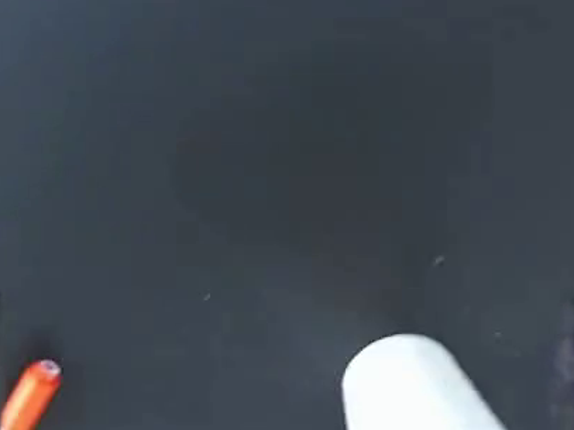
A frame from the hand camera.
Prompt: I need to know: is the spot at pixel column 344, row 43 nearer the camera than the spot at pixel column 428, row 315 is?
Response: Yes.

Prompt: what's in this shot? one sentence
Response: A blurry view of a mostly bare dark surface with a few small pale specks, an orange rod-like tip at the lower left and a white rounded object at the bottom edge.

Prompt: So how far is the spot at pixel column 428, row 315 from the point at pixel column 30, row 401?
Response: 8.7 inches.

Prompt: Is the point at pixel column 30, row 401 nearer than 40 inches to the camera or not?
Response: Yes.

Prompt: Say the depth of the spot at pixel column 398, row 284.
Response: 22.4 inches.

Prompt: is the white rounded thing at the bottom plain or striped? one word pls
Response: Plain

